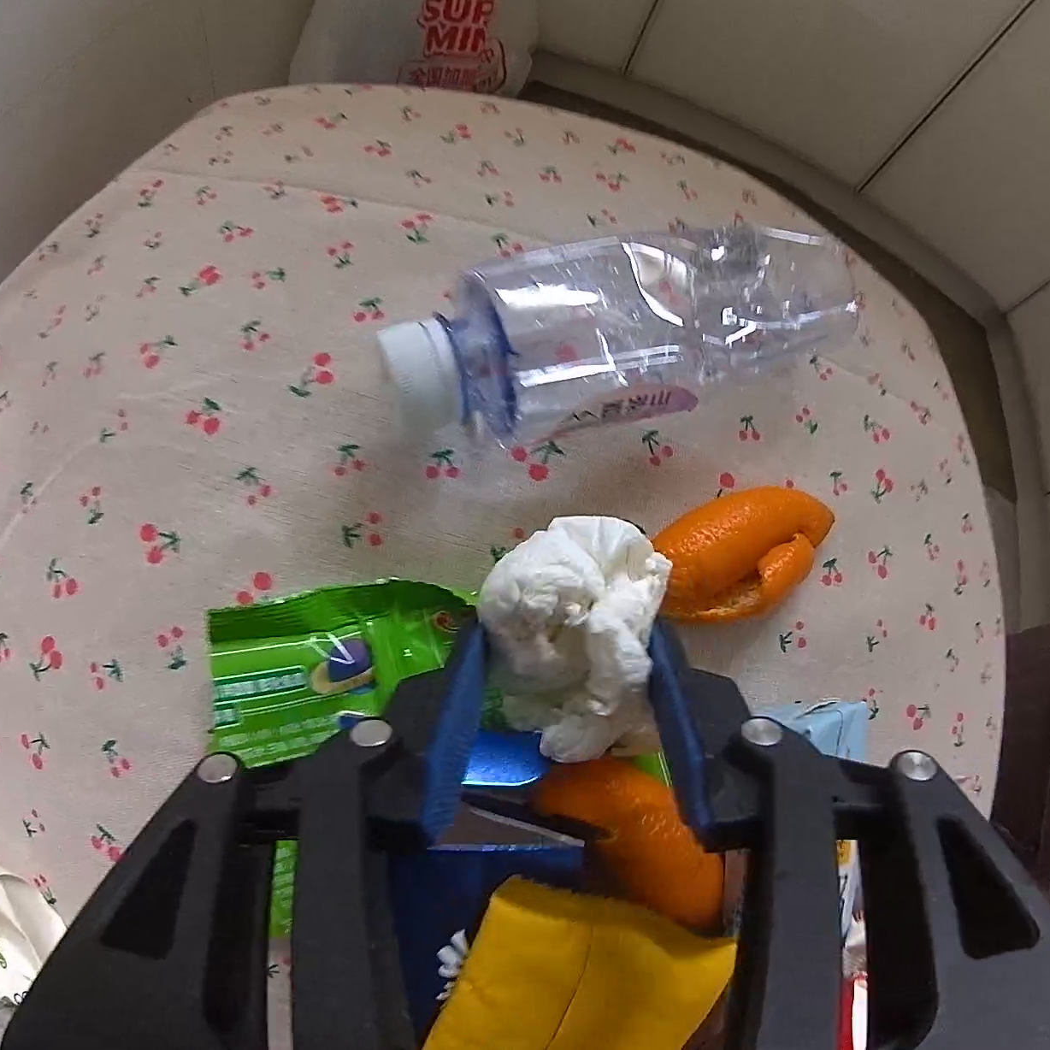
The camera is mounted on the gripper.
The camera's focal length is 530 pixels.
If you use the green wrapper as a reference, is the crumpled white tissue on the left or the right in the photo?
right
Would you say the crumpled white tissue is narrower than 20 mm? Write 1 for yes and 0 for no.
0
